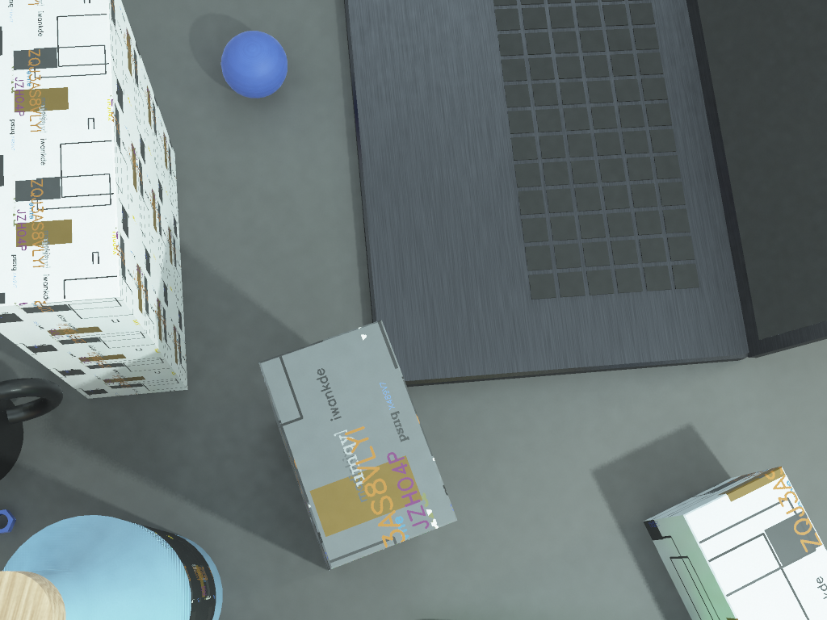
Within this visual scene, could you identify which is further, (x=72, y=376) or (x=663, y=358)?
(x=663, y=358)

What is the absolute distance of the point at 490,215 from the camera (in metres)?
0.661

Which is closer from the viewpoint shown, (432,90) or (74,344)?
(74,344)

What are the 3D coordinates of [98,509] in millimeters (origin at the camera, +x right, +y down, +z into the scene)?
(-187, 119, 606)

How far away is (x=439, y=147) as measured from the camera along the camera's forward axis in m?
0.670

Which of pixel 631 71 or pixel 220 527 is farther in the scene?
pixel 631 71

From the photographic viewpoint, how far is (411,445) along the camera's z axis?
17.87 inches

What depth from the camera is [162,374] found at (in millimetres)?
574

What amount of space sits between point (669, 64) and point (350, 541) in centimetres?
42.5

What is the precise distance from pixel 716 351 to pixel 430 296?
18.7 centimetres

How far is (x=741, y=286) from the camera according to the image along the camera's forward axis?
66.1cm

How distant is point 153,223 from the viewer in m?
0.533

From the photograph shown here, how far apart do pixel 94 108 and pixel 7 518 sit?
0.916ft

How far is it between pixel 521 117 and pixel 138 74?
0.264m

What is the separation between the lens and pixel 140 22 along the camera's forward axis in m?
0.687

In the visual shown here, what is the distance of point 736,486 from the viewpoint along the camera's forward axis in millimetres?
580

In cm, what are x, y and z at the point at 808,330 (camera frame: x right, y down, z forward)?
(23.9, 1.2, 61.7)
